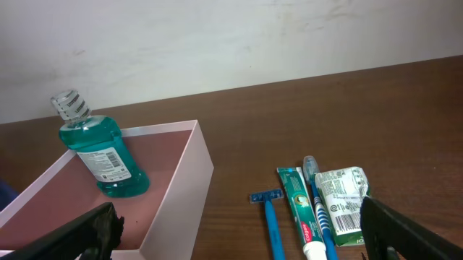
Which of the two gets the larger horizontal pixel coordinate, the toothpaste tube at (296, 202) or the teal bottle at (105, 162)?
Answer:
The toothpaste tube.
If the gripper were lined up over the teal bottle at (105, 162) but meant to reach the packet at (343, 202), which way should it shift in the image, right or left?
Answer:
Right.
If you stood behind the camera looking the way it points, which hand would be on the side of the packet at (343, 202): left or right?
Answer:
Right.
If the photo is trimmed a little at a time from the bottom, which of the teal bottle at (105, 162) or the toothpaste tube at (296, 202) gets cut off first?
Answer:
The toothpaste tube.
